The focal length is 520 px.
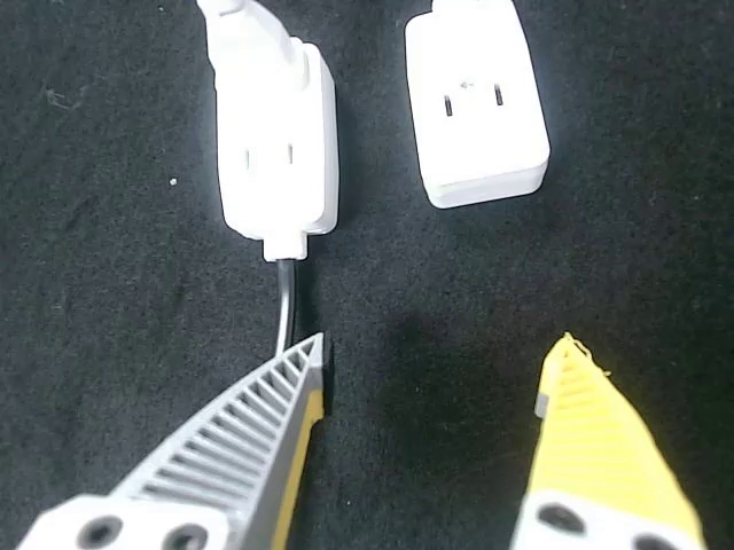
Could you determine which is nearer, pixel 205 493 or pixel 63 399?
pixel 205 493

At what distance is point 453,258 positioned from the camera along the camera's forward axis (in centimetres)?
14.2

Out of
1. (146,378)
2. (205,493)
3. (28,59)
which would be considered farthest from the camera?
(28,59)

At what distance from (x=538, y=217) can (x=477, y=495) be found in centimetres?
7.4

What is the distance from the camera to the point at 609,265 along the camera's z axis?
13.4cm

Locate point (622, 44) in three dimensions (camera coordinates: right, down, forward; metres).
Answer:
(0.072, -0.061, 0.141)

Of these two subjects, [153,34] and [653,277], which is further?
[153,34]

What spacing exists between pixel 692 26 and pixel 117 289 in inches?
7.01

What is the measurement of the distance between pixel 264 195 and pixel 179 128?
0.050 m

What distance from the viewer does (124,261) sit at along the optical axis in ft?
0.525

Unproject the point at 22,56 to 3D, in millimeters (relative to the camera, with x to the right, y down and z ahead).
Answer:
(-114, -73, 179)

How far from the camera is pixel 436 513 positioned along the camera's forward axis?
134mm

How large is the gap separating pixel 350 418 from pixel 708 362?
0.295ft

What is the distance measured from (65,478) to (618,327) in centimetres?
16.0

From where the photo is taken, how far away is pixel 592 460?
89mm

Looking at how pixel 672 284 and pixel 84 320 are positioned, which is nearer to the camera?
pixel 672 284

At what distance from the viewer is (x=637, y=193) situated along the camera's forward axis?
13.5 centimetres

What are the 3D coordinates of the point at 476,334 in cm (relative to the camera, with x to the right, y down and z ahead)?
(3.2, 1.7, 13.8)

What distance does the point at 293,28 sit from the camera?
0.161 meters

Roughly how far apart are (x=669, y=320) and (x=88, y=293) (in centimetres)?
16.3

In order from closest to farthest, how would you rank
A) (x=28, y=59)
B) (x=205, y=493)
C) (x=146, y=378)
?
(x=205, y=493) < (x=146, y=378) < (x=28, y=59)

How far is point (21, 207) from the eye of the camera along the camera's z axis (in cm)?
17.0

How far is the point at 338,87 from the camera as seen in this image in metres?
0.155
